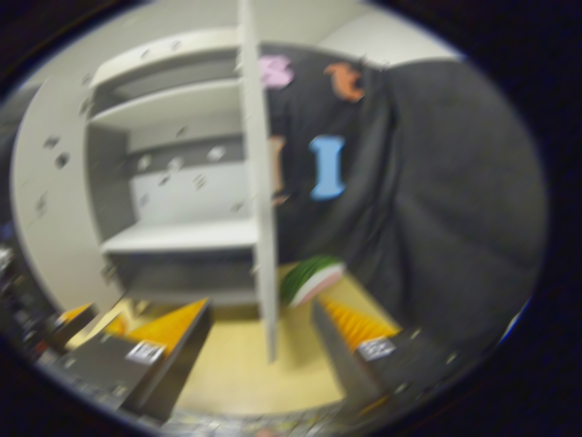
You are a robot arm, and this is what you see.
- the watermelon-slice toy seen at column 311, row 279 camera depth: 57.1 cm
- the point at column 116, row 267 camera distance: 41.5 cm
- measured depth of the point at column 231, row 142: 63.1 cm
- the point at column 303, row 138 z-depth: 72.9 cm
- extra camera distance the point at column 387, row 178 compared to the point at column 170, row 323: 71.5 cm
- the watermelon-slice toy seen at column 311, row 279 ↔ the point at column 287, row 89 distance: 83.8 cm
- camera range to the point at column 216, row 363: 34.2 cm
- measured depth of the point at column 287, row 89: 65.5 cm
